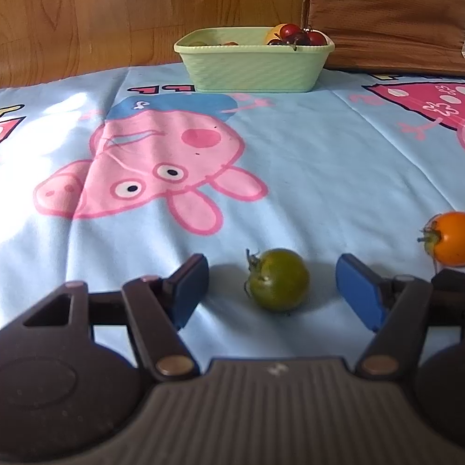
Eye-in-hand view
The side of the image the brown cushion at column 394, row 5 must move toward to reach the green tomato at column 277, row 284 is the left.
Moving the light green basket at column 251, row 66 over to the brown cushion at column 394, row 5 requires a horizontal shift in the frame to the right.
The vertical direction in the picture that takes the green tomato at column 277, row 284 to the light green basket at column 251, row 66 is up.
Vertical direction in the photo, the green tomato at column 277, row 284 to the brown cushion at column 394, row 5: up.
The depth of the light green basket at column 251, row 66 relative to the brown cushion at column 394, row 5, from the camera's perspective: closer.
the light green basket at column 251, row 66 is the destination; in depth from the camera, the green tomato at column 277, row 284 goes farther
